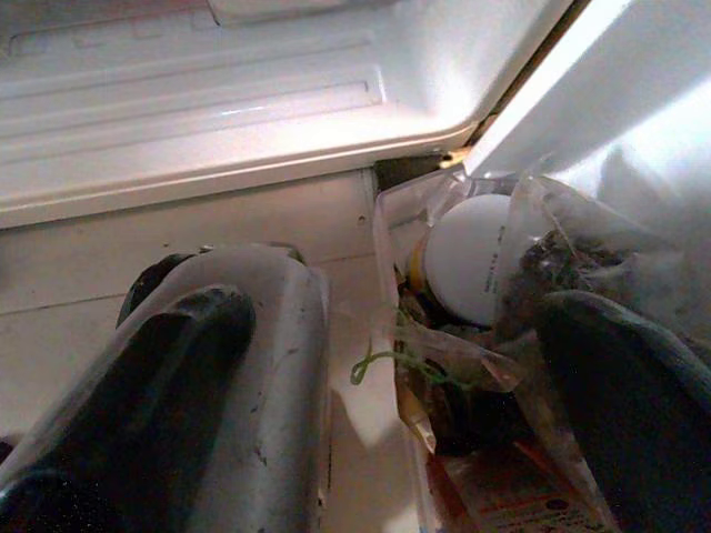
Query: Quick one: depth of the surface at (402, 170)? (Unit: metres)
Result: 0.440 metres, roughly.
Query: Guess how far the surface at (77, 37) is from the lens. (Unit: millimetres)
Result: I'd estimate 365 millimetres.
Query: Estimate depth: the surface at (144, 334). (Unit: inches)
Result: Estimated at 2.8 inches.
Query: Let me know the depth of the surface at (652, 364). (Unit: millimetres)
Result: It's 68 millimetres away.
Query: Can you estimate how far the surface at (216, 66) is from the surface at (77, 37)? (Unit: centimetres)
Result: It comes to 11.6 centimetres.
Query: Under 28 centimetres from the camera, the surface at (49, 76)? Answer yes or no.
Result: No
